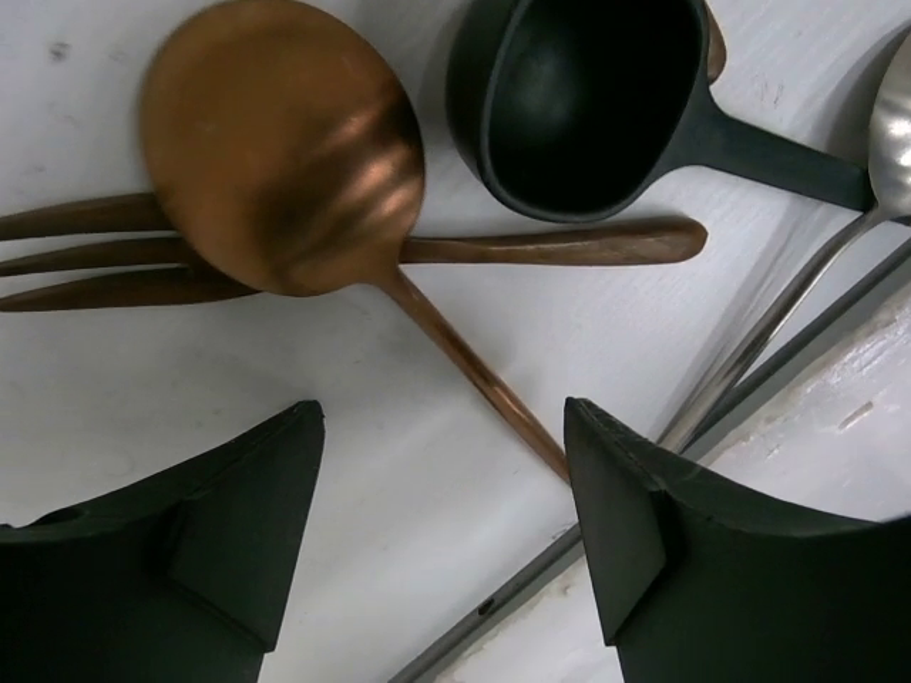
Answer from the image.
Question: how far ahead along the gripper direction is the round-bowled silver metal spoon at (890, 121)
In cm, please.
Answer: 6.3 centimetres

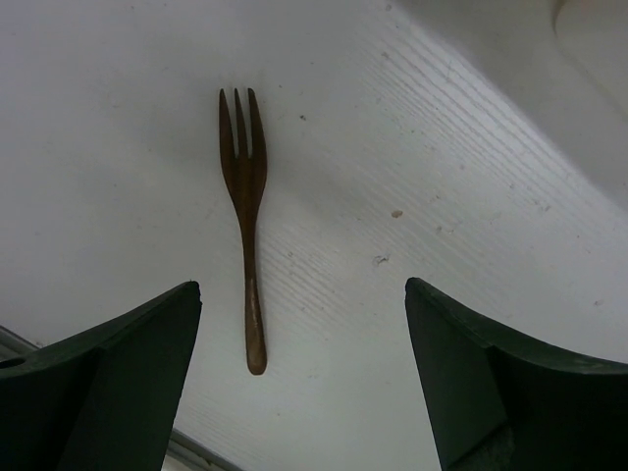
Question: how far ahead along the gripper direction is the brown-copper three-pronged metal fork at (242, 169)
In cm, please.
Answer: 7.3 centimetres

